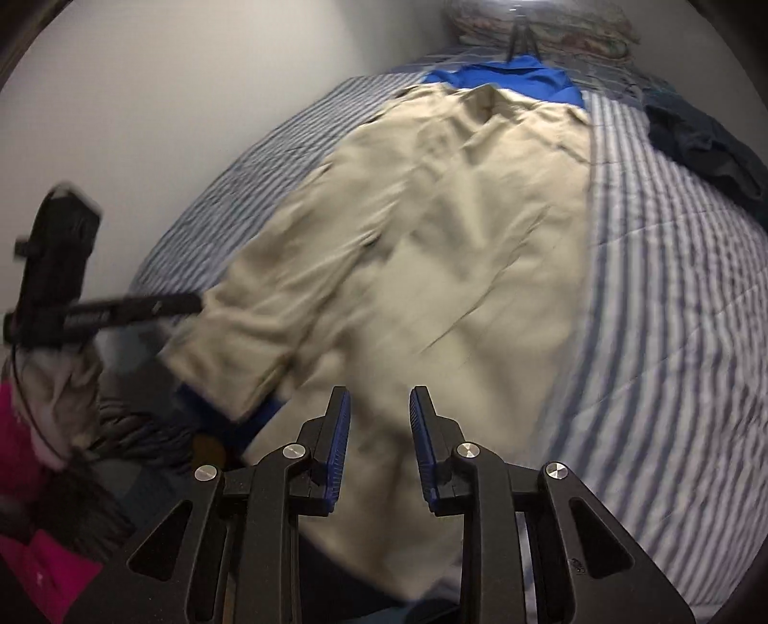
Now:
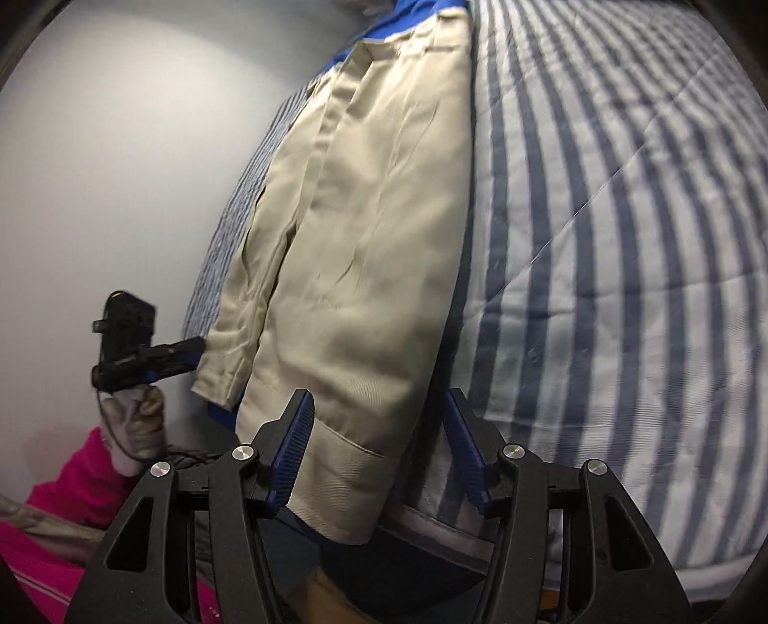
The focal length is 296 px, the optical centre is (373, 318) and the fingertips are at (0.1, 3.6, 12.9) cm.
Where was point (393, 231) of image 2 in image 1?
[521, 334]
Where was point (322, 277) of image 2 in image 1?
[419, 326]
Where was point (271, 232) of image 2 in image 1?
[325, 223]
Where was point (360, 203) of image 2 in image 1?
[467, 265]
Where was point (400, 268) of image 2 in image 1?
[524, 373]
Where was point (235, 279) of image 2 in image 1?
[265, 254]
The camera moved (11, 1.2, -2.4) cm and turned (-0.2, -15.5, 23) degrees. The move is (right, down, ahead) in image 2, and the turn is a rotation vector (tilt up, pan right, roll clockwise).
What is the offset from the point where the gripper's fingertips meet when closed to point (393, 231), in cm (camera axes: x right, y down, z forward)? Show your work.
In image 1: (521, 334)
Lens distortion: small
With the camera's turn undone = (521, 334) rotated by (0.2, 15.5, -23) degrees = (630, 247)
Disparity in x = 630 - 393 = 237 px
Pixels from centre = 630 - 373 = 257 px
Depth = (focal length · move right - pixels from centre · move ahead) / disparity = (296 · 11 - 257 · (-2.4)) / 237 = (3256 - (-616.8)) / 237 = 3872.8 / 237 = 16.3 cm
Right of the camera ≈ 1.2 cm
Down from the camera ≈ -5.0 cm
From the fingertips = (right, down, depth) - fingertips = (1.2, -5.0, 16.3) - (0.1, 3.6, 12.9) = (1.1, -8.6, 3.4) cm
Between the fingers? no
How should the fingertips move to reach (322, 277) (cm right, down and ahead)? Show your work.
In image 1: (419, 326)
Lens distortion: small
With the camera's turn undone = (419, 326) rotated by (0.2, 15.5, -23) degrees = (504, 289)
Disparity in x = 504 - 322 = 182 px
Pixels from centre = 504 - 373 = 131 px
Depth = (focal length · move right - pixels from centre · move ahead) / disparity = (296 · 11 - 131 · (-2.4)) / 182 = (3256 - (-314.4)) / 182 = 3570.4 / 182 = 19.6 cm
Right of the camera = (x - centre x) · depth / focal length = (322 - 373) · 19.6 / 296 = -3.4 cm
Down from the camera = (y - centre y) · depth / focal length = (277 - 318) · 19.6 / 296 = -2.7 cm
From the fingertips = (right, down, depth) - fingertips = (-3.4, -2.7, 19.6) - (0.1, 3.6, 12.9) = (-3.5, -6.3, 6.7) cm
Between the fingers? no
